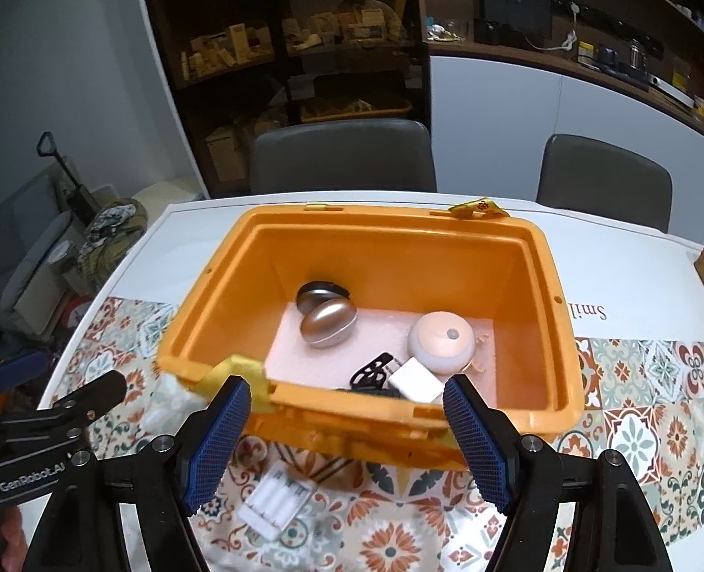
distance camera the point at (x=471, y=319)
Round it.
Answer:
35 cm.
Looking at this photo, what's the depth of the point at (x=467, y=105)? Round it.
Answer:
73 cm.
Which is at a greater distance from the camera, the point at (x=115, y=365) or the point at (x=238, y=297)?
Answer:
The point at (x=115, y=365).
